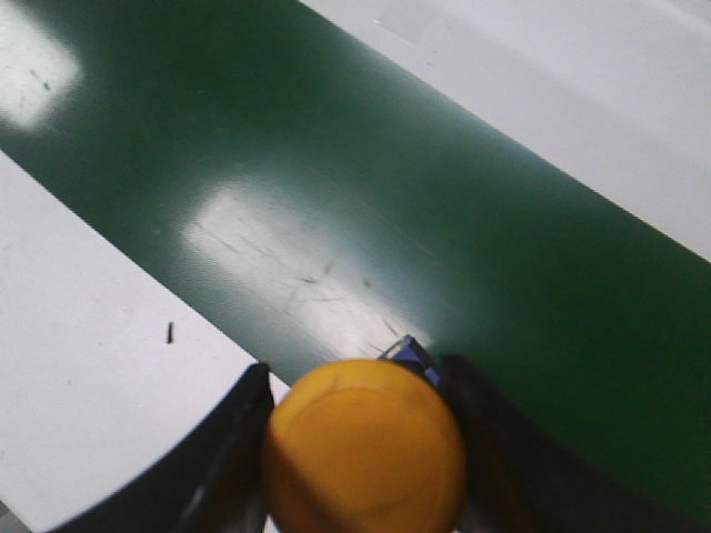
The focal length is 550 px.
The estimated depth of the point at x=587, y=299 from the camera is 23 centimetres.
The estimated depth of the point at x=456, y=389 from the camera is 10 centimetres.
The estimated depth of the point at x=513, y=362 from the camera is 23 centimetres.
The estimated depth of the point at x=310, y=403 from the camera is 9 centimetres.
